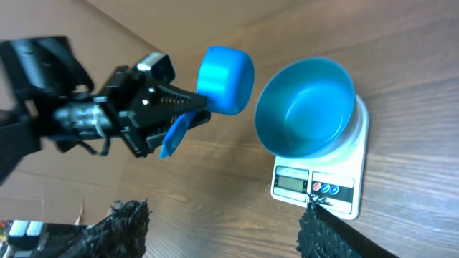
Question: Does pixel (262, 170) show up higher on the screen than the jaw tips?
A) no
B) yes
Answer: B)

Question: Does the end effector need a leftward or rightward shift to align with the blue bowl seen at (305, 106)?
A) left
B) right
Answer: B)

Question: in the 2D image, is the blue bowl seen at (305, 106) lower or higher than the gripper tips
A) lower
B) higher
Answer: B)

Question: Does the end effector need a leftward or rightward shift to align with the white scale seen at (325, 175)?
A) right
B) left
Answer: A)

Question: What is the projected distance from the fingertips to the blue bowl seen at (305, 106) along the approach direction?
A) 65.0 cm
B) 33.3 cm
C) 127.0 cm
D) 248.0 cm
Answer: B)

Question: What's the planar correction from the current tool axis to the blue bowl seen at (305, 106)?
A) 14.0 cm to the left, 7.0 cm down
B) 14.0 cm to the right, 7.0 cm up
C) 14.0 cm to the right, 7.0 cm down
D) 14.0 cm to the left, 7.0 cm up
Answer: C)

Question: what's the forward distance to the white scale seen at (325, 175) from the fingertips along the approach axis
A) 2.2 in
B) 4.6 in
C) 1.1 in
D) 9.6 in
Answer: D)

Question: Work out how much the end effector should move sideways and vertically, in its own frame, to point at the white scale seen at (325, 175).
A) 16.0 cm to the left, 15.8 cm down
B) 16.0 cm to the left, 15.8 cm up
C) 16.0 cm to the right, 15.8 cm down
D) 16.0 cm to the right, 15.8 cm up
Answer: C)

